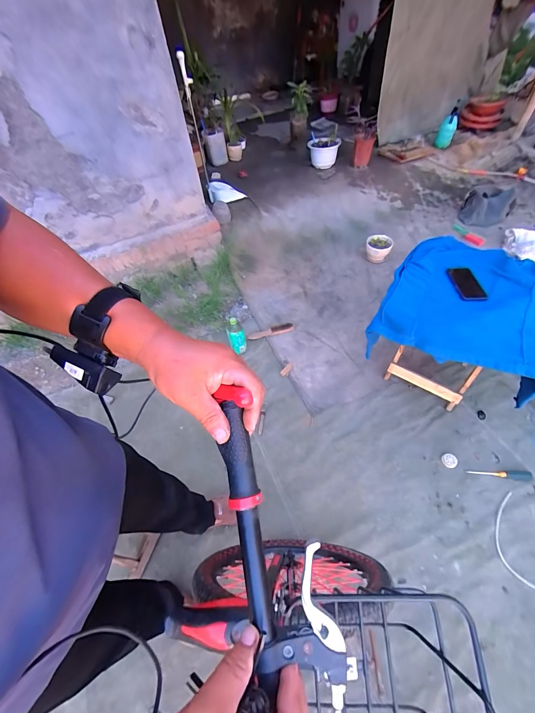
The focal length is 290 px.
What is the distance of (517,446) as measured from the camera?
3.539 feet

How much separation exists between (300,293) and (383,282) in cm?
48.6

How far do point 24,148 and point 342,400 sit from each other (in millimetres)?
1894

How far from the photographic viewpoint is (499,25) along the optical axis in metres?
1.69

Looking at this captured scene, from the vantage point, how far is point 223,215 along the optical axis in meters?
2.17

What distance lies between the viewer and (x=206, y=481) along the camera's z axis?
1192mm

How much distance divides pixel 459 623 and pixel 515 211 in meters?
2.04

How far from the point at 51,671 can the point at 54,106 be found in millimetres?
1952

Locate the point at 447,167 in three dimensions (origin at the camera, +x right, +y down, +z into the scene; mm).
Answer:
(1159, -1214, 1836)

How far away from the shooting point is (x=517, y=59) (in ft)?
5.21

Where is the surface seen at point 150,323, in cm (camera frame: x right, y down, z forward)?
(-12.2, -3.4, 29.8)

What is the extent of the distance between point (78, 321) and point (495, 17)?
2772 mm

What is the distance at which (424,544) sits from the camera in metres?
0.96

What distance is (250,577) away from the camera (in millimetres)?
263

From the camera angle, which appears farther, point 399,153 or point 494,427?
point 399,153

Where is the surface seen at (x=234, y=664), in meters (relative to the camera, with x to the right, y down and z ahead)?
(-0.026, 0.243, 0.225)

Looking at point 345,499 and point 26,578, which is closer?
point 26,578

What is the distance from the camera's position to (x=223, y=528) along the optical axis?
1033 mm

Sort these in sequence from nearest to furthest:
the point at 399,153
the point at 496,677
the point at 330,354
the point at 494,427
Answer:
the point at 496,677 → the point at 494,427 → the point at 330,354 → the point at 399,153

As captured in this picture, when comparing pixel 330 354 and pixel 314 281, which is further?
pixel 314 281

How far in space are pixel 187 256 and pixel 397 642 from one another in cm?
206.6

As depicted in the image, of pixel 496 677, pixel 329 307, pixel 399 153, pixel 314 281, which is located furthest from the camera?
pixel 399 153

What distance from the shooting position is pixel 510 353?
782 millimetres
